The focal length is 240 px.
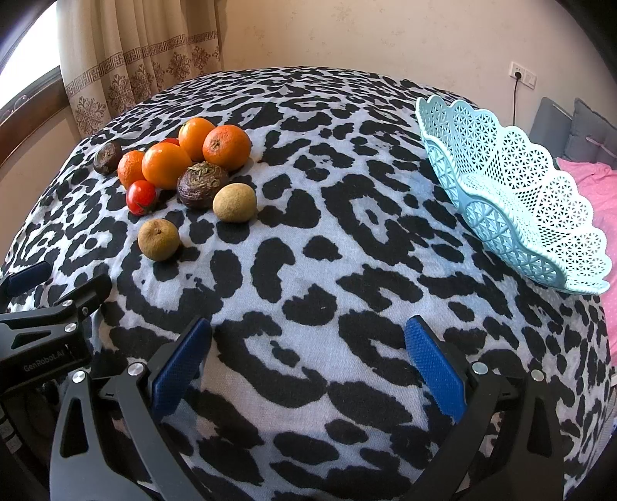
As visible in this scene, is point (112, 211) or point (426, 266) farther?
point (112, 211)

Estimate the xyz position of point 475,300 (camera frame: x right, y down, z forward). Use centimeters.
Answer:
(10.0, 2.8, 11.2)

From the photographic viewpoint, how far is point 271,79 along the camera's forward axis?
0.33 m

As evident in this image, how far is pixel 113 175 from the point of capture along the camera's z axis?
0.19m

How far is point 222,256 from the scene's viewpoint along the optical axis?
0.13 m

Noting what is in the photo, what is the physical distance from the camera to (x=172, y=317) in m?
0.11

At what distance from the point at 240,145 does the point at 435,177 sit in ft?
0.54

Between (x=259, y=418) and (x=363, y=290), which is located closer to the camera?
(x=259, y=418)

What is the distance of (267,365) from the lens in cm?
9.7

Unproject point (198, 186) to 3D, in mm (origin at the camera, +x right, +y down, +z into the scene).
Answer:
(-72, -45, 144)

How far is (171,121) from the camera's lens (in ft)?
0.81

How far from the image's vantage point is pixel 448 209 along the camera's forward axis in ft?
0.51

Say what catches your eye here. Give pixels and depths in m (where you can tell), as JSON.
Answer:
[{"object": "light blue lattice basket", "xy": [512, 192]}, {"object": "dark wrinkled fruit", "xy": [203, 185], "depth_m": 0.144}, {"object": "red tomato", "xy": [142, 197], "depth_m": 0.145}, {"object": "wall socket", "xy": [526, 79]}, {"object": "cloth-covered table", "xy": [347, 238], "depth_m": 0.139}]

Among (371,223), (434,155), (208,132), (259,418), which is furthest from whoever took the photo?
(208,132)

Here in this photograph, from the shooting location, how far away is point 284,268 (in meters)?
0.13

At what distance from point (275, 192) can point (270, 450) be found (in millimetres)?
154

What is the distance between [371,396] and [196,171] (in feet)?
0.56

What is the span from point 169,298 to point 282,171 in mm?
122
